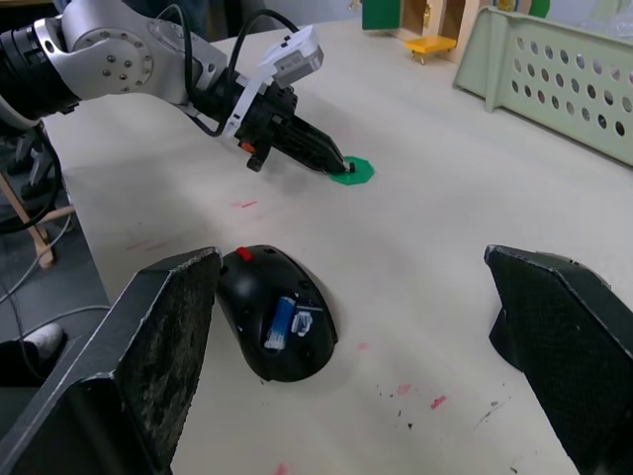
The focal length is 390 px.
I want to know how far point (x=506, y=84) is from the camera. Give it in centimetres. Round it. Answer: 48
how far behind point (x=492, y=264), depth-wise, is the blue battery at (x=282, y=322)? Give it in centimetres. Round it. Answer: 12
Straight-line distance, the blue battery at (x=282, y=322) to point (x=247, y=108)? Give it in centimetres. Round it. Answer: 19
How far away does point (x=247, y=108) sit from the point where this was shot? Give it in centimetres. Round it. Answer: 32
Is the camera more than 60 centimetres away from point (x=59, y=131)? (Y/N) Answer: N
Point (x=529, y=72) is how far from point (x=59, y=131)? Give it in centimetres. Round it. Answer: 57
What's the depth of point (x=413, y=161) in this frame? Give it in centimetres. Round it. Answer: 40
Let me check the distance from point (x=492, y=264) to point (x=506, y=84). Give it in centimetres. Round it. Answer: 47
